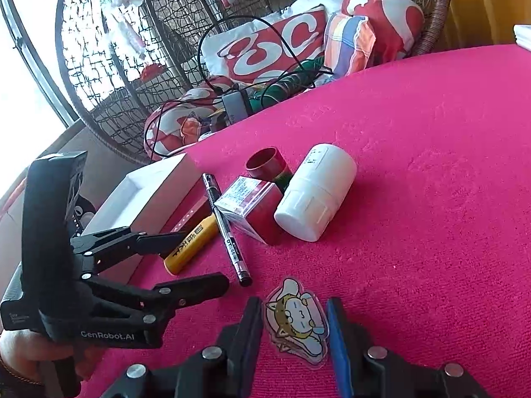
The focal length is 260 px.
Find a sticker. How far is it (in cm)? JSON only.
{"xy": [296, 323], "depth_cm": 11.7}
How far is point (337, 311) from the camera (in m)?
0.107
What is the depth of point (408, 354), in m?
0.098
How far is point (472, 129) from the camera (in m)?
0.160
